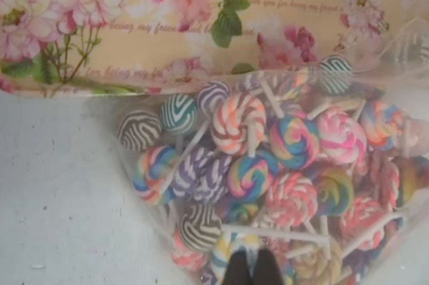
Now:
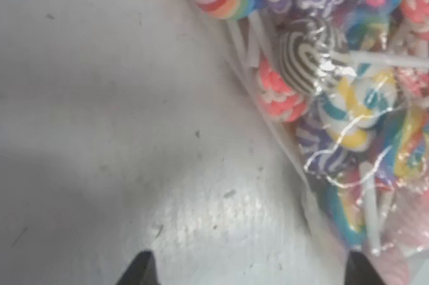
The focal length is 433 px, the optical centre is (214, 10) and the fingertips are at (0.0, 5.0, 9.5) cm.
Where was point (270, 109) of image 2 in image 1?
[180, 261]
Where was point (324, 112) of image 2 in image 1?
[212, 263]
